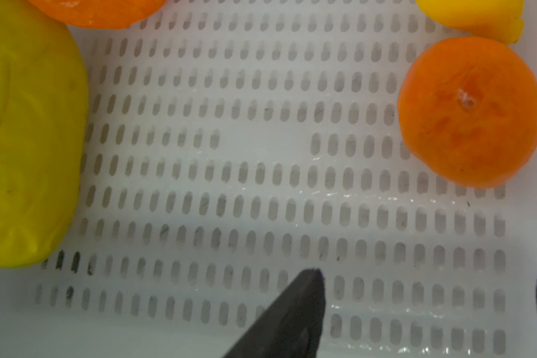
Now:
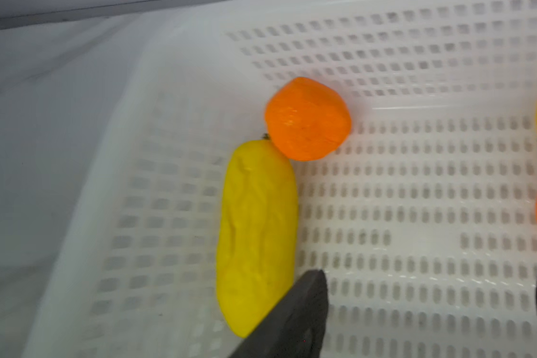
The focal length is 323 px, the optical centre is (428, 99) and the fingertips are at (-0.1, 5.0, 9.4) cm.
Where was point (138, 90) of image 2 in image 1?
out of view
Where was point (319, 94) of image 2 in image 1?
out of view
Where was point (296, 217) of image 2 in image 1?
[87, 108]
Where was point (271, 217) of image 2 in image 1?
[13, 101]
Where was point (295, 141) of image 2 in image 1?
out of view
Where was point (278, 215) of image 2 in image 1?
[29, 99]
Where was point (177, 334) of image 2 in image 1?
out of view
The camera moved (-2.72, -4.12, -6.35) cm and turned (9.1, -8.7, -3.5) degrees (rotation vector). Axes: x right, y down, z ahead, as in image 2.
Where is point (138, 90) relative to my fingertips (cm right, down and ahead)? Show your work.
In image 1: out of view, so can't triangulate
Estimated depth ≈ 20.4 cm
Right of the camera = (x - centre x) × depth / focal length = (138 - 428) × 20.4 / 323 = -18.3 cm
Down from the camera = (y - centre y) × depth / focal length = (90 - 99) × 20.4 / 323 = -0.6 cm
Offset = (right, down, depth) - fingertips = (-18.3, -0.6, 20.4) - (-0.1, 5.0, 9.4) = (-18.2, -5.6, 11.0) cm
If I closed now, would that point be between the fingertips? no
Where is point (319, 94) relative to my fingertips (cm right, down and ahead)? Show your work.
In image 1: out of view, so can't triangulate
Estimated depth ≈ 23.7 cm
Right of the camera = (x - centre x) × depth / focal length = (319 - 428) × 23.7 / 323 = -8.0 cm
Down from the camera = (y - centre y) × depth / focal length = (94 - 99) × 23.7 / 323 = -0.4 cm
Offset = (right, down, depth) - fingertips = (-8.0, -0.4, 23.7) - (-0.1, 5.0, 9.4) = (-7.9, -5.4, 14.3) cm
If I closed now, would that point be between the fingertips? no
